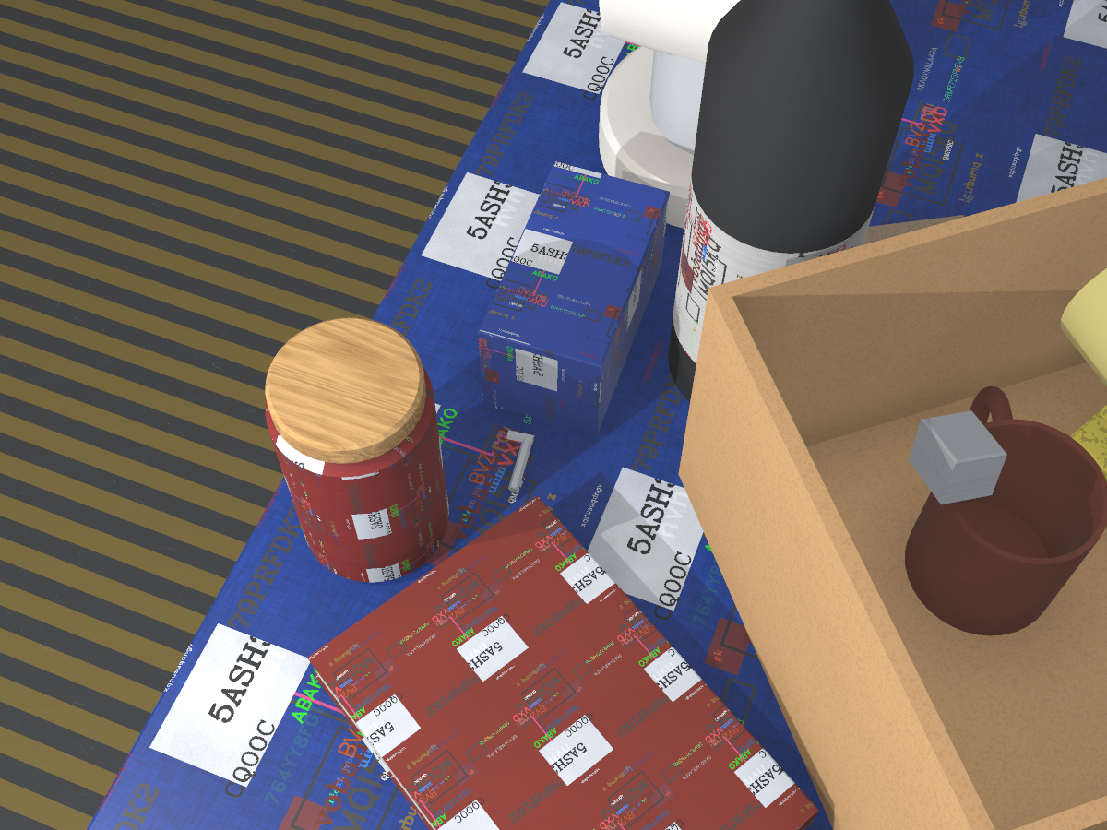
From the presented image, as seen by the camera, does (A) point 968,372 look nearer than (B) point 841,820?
No

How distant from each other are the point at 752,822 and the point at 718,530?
0.15m

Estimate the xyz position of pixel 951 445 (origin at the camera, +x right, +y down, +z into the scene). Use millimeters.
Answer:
(178, 14, 627)

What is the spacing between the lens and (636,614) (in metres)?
0.69

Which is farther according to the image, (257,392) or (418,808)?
(257,392)

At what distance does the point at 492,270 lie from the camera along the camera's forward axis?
2.723 ft

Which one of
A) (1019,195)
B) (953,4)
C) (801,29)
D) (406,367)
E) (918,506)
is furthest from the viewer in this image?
(953,4)

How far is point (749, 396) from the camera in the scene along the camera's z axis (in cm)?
60.1

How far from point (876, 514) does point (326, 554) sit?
0.947ft

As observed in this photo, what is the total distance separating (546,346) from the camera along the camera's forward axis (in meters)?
0.72

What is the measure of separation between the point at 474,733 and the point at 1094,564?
1.094 ft

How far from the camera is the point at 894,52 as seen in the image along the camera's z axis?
22.60 inches

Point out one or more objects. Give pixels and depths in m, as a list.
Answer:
- hex key [520,458]: 0.759 m
- box [573,297]: 0.734 m

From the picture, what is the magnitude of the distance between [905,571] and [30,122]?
4.583 feet

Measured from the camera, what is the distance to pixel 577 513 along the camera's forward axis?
29.42 inches

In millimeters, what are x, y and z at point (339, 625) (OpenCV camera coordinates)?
(-109, 107, 714)

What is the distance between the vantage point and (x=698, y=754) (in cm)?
65.4

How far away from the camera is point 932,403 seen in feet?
2.53
